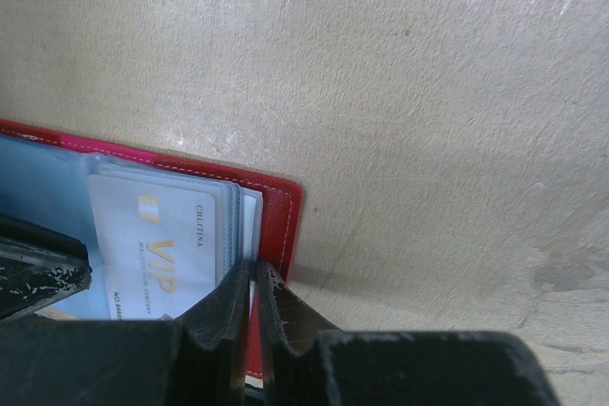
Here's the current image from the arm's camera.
lateral gap to the card holder near x=281, y=192: Right by 1.1 cm.
gripper advance to level with the card holder near x=281, y=192: 1.4 cm.
